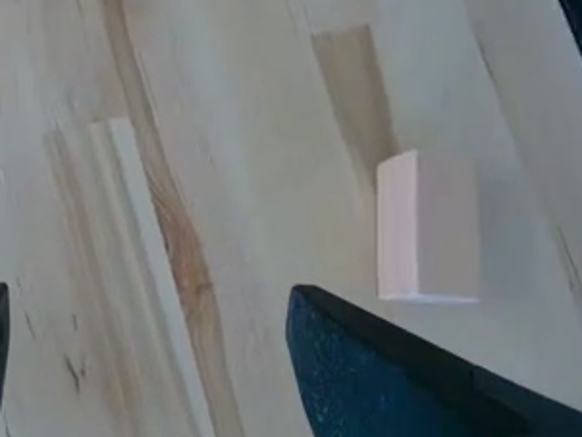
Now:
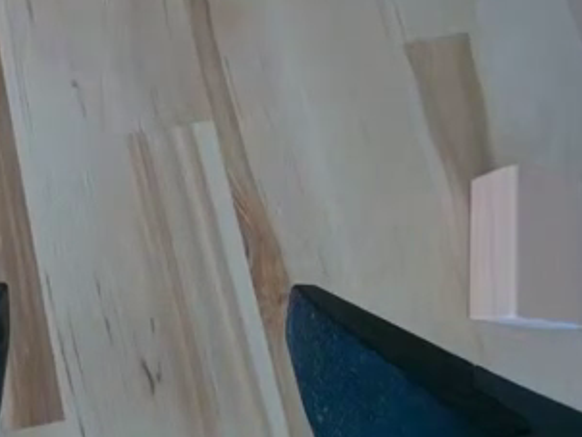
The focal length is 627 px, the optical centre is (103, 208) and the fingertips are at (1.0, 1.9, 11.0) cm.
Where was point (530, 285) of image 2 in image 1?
[433, 265]
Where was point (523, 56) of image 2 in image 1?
[420, 46]
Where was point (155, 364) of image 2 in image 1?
[78, 361]
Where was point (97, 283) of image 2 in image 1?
[17, 283]
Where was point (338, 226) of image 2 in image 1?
[253, 215]
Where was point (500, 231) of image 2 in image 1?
[402, 214]
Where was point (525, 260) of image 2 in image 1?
[425, 240]
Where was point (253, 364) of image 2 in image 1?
[176, 357]
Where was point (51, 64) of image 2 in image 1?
out of view
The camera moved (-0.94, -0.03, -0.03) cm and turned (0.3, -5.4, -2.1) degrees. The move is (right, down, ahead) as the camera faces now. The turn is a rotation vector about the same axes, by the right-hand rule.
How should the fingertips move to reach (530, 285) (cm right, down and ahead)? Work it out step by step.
Match in image 1: (433, 265)
Lens distortion: small, but there's too little parallax to triangulate reliably
Estimated depth ≈ 23.0 cm
Right of the camera ≈ 15.9 cm
Down from the camera ≈ 2.9 cm
Offset = (right, down, depth) − fingertips = (15.9, 2.9, 23.0) − (1.0, 1.9, 11.0) = (14.9, 1.0, 12.0) cm
Between the fingers? no
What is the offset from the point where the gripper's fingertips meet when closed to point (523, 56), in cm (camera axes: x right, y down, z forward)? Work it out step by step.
Match in image 1: (420, 46)
Lens distortion: small, but there's too little parallax to triangulate reliably
Estimated depth ≈ 27.8 cm
Right of the camera ≈ 18.9 cm
Down from the camera ≈ -6.8 cm
Offset = (right, down, depth) − fingertips = (18.9, -6.8, 27.8) − (1.0, 1.9, 11.0) = (17.9, -8.7, 16.8) cm
Between the fingers? no
